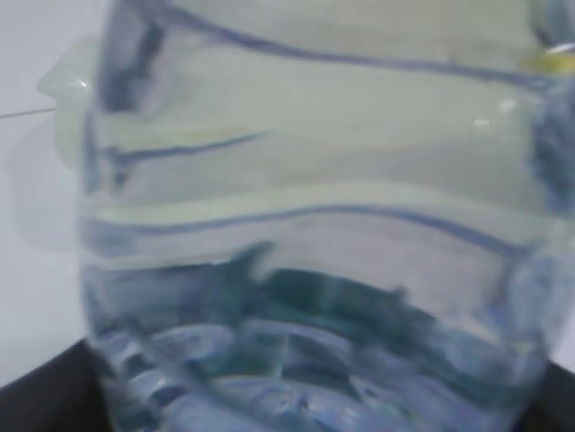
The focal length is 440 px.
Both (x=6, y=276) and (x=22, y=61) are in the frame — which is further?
(x=22, y=61)

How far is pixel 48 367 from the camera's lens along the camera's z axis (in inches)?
3.16

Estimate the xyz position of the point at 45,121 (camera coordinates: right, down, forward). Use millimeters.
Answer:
(-160, -53, 294)

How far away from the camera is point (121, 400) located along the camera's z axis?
89 millimetres

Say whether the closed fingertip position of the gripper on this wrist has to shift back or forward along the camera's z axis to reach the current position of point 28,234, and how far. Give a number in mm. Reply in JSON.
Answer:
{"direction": "forward", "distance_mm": 91}

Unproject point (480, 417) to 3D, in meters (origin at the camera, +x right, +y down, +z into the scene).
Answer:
(0.037, 0.042, 0.087)

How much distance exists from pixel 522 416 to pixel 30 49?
44.0cm

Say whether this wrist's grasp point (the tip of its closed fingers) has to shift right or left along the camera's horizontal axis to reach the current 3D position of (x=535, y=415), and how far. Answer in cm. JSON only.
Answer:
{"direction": "right", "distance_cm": 3.5}

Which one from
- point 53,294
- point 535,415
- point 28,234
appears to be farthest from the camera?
point 28,234

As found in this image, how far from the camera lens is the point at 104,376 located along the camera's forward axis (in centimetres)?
8.1

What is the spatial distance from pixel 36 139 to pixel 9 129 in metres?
0.022

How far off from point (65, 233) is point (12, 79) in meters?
0.195

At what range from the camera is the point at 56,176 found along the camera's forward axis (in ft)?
0.813

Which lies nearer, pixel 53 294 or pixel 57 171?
pixel 53 294

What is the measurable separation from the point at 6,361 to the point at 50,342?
15 mm

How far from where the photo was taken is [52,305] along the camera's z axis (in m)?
0.181

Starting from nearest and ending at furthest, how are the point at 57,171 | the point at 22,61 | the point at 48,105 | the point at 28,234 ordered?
the point at 28,234
the point at 57,171
the point at 48,105
the point at 22,61

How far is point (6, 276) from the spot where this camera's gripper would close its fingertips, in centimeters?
14.1

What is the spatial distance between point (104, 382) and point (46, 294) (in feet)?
0.405

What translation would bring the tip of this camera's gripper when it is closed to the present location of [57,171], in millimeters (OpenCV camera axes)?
(-133, -48, 131)

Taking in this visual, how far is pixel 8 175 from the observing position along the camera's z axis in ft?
0.805

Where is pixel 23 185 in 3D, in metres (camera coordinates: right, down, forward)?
(-0.142, -0.008, 0.239)

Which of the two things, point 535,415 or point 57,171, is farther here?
point 57,171

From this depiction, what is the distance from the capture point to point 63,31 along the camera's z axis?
16.71 inches

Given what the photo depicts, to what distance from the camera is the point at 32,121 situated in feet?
0.958

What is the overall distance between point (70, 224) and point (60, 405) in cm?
16.8

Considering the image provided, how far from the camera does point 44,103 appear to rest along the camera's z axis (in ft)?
1.023
